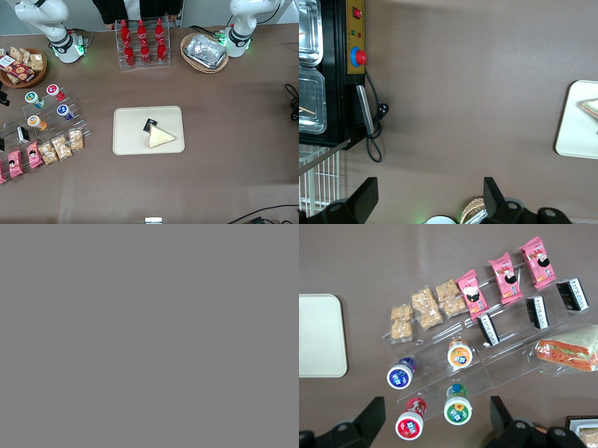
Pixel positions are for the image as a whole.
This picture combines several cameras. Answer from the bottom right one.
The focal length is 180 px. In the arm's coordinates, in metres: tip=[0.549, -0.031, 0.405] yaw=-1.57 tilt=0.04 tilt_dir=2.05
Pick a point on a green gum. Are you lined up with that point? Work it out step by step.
Green gum: pixel (458, 407)
Where the gripper would land: (453, 333)
Offset right in the picture ≈ 0.015 m
Offset up in the picture ≈ -0.116 m
Picture right, in the arm's axes = (cos(yaw), sin(yaw)) = (cos(-1.57), sin(-1.57)) = (0.001, -1.000)
Picture up, in the arm's axes = (-sin(yaw), cos(yaw)) = (1.000, 0.001)
Move = offset right * picture right + offset up * picture up = 0.015 * (0.001, -1.000) + (-0.116) * (1.000, 0.001) = (-0.116, -0.015) m
New position = tip + move = (0.549, -0.031) + (-0.116, -0.015) = (0.433, -0.046) m
Distance to move = sqrt((-0.116)^2 + (-0.015)^2) = 0.117 m
Lined up (within 0.02 m)? 0.117 >= 0.02, so no
